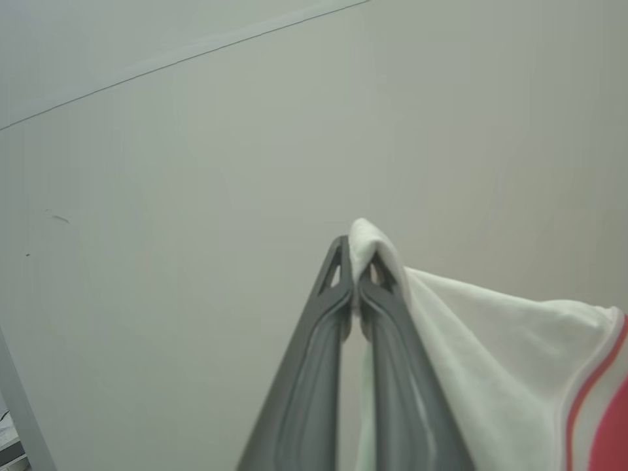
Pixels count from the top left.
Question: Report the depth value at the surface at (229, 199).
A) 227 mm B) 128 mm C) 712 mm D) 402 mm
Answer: D) 402 mm

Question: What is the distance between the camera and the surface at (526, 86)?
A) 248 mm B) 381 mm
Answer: B) 381 mm

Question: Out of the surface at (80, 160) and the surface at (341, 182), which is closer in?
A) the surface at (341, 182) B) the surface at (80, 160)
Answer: A) the surface at (341, 182)

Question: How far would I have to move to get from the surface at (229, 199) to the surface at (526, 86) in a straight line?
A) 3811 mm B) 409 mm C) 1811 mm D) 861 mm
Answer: B) 409 mm

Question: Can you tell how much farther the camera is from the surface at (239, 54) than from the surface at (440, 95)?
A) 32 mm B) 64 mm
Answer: B) 64 mm

